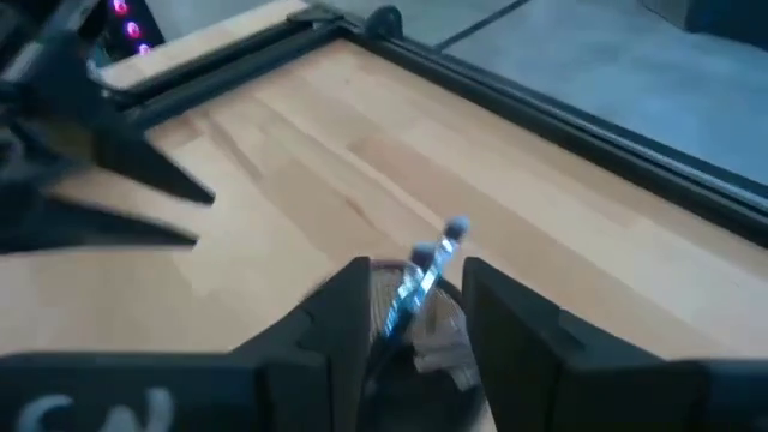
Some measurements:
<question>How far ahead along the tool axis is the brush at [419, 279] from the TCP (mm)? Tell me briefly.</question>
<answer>Something like 61 millimeters.</answer>
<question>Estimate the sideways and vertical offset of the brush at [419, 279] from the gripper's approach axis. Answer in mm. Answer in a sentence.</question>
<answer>Move the gripper 6 millimeters to the right and 35 millimeters down.</answer>
